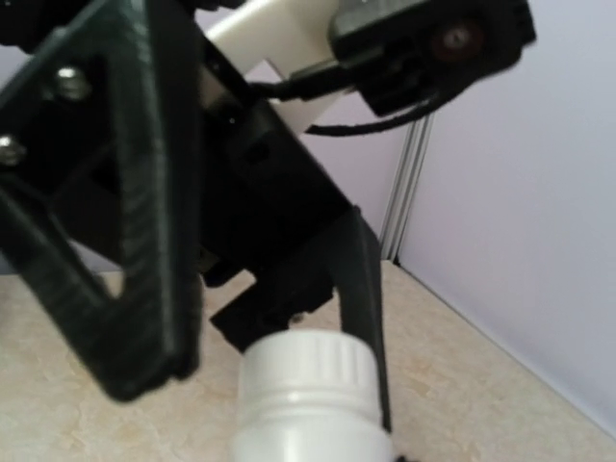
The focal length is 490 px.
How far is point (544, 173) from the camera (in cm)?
68.3
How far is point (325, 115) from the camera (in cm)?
81.5
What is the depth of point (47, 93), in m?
0.092
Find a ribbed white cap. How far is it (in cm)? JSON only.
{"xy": [300, 371], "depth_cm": 8.9}
